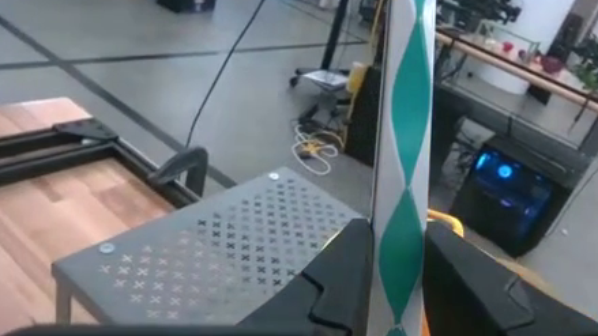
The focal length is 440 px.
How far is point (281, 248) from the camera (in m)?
0.357
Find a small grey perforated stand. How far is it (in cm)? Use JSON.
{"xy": [196, 267], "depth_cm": 31.1}
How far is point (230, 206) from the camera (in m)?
0.381
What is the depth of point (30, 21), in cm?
305.0
